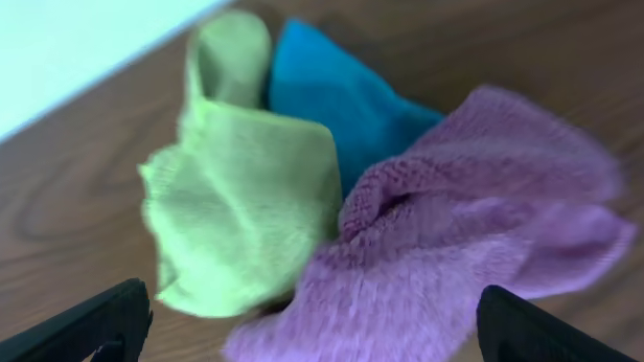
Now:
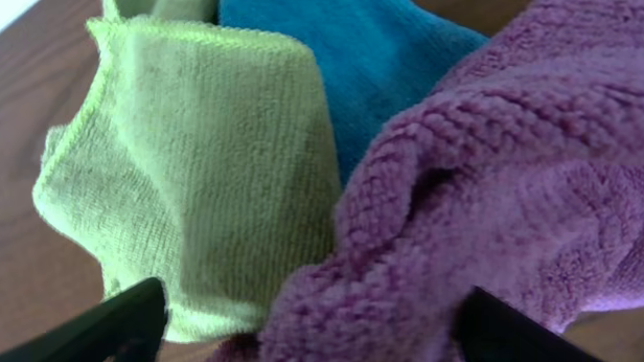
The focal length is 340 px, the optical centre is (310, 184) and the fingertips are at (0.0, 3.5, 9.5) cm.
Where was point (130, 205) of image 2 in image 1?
[212, 214]
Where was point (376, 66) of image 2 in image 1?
[370, 136]
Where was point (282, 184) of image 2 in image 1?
[310, 204]
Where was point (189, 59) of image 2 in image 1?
[262, 132]
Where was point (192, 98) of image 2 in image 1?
[262, 154]
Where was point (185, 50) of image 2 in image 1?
[260, 127]
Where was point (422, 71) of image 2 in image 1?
[400, 139]
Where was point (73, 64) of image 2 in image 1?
[143, 117]
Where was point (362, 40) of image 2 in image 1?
[361, 119]
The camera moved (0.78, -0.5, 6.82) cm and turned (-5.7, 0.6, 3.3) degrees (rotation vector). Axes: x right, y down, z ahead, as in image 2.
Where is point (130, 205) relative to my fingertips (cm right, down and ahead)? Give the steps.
Match in image 1: (212, 214)
Lens distortion: small
Corrected for the turn = (212, 214) rotated by (5.7, -0.6, -3.3) degrees = (210, 186)
Parallax in x = 210 - 130 = 80 px
Pixels from centre = 210 - 310 = -100 px
Depth = (focal length · move right - pixels from centre · move ahead) / parallax = (340 · 0.78 - (-100) · 6.82) / 80 = (265.2 - (-682)) / 80 = 947.2 / 80 = 11.8 cm
Right of the camera = (x - centre x) · depth / focal length = (130 - 310) · 11.8 / 340 = -6.2 cm
Down from the camera = (y - centre y) · depth / focal length = (205 - 184) · 11.8 / 340 = 0.7 cm
From the fingertips = (right, down, depth) - fingertips = (-6.2, 0.7, 11.8) - (0.0, 3.5, 9.5) = (-6.2, -2.8, 2.3) cm
Between the fingers? no
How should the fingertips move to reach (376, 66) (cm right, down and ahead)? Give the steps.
Match in image 1: (370, 136)
Lens distortion: small
Corrected for the turn = (370, 136) rotated by (5.7, -0.6, -3.3) degrees = (364, 98)
Parallax in y = 98 - 66 = 32 px
Pixels from centre = 98 - 184 = -86 px
Depth = (focal length · move down - pixels from centre · move ahead) / parallax = (340 · (-0.5) - (-86) · 6.82) / 32 = (-170 - (-586.52)) / 32 = 416.52 / 32 = 13.0 cm
Right of the camera = (x - centre x) · depth / focal length = (376 - 310) · 13.0 / 340 = 2.5 cm
Down from the camera = (y - centre y) · depth / focal length = (66 - 184) · 13.0 / 340 = -4.5 cm
From the fingertips = (right, down, depth) - fingertips = (2.5, -4.5, 13.0) - (0.0, 3.5, 9.5) = (2.5, -8.0, 3.5) cm
Between the fingers? no
